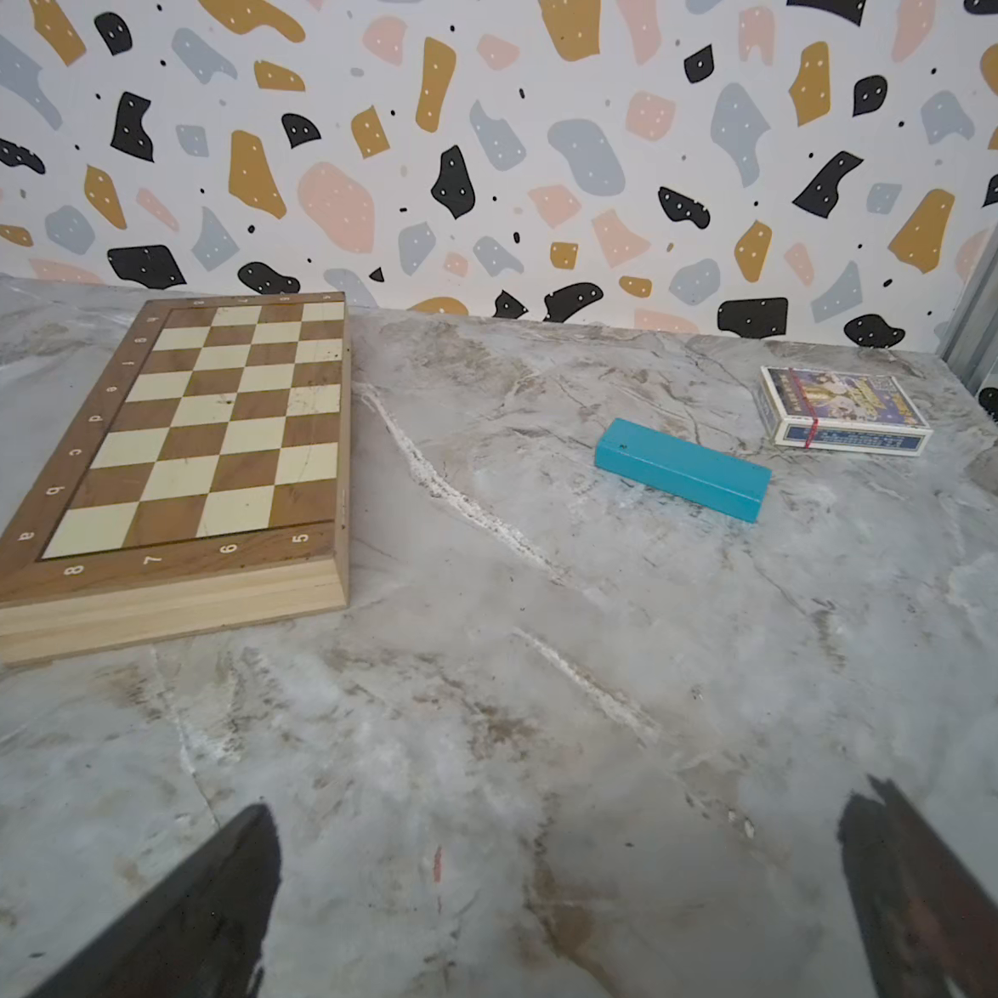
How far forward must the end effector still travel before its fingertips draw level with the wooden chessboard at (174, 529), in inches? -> ~5.2 in
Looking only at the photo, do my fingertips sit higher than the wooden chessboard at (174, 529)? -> no
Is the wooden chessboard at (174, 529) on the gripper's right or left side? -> left
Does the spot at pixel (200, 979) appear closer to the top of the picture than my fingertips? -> no
